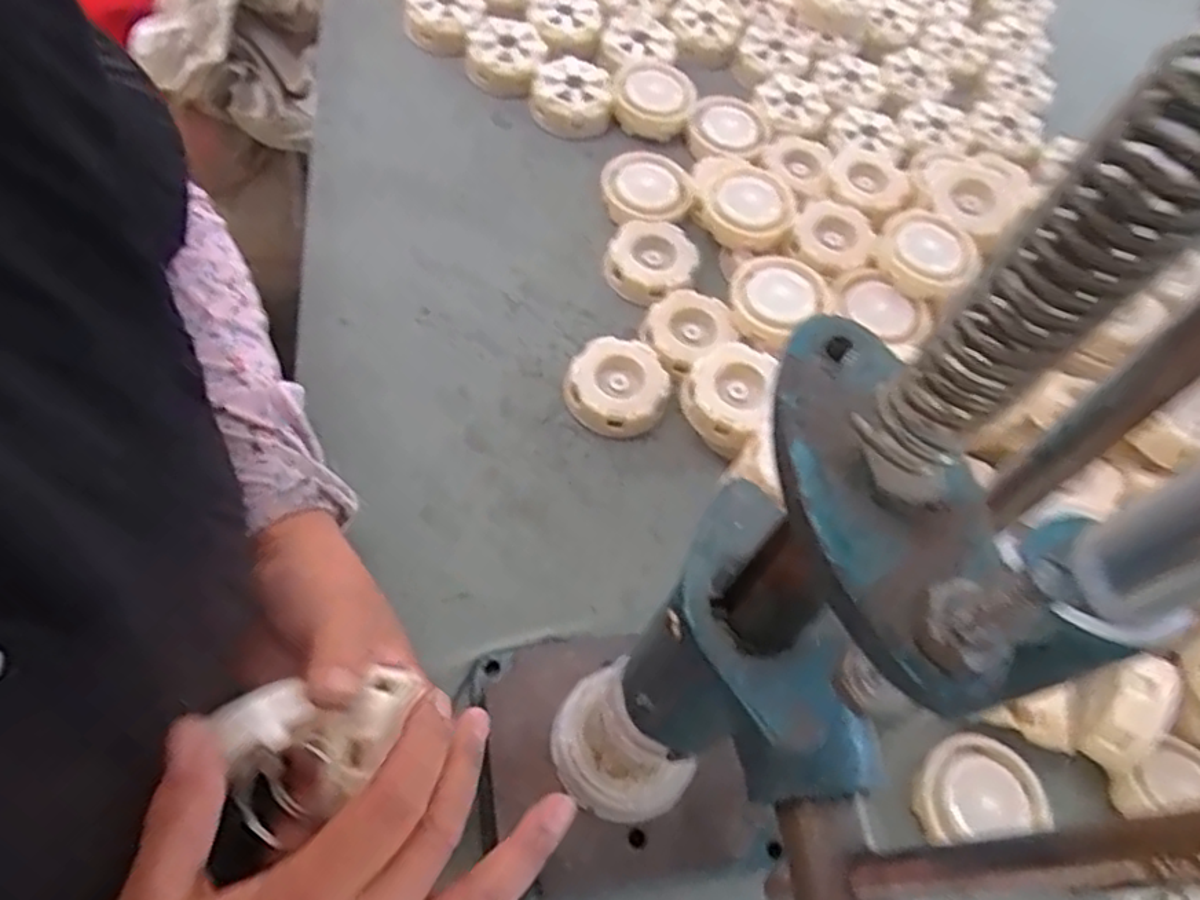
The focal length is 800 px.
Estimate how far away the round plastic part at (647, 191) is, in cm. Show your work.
Endpoints: (600, 188), (693, 188)
Physical size: about 6.7 cm
Apparent size = 693 - 600 = 93 px
Distance = focal length * physical size / apparent size = 800 * 6.7 / 93 = 57.6 cm
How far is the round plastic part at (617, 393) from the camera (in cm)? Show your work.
Endpoints: (562, 387), (672, 387)
Physical size: about 6.7 cm
Apparent size = 672 - 562 = 110 px
Distance = focal length * physical size / apparent size = 800 * 6.7 / 110 = 48.7 cm
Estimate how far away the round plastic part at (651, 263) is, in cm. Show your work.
Endpoints: (603, 261), (699, 261)
Physical size: about 6.5 cm
Apparent size = 699 - 603 = 96 px
Distance = focal length * physical size / apparent size = 800 * 6.5 / 96 = 54.2 cm
